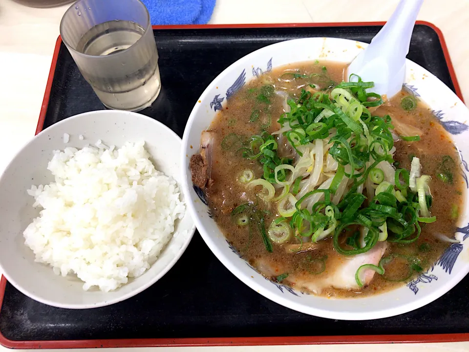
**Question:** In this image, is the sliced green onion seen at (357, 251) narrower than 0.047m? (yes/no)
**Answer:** Yes

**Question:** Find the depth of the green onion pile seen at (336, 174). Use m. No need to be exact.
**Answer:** 0.29

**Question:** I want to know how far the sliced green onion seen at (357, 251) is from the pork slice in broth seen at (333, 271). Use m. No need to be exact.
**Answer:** 0.02

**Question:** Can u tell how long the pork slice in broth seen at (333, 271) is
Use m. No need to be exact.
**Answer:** 0.08

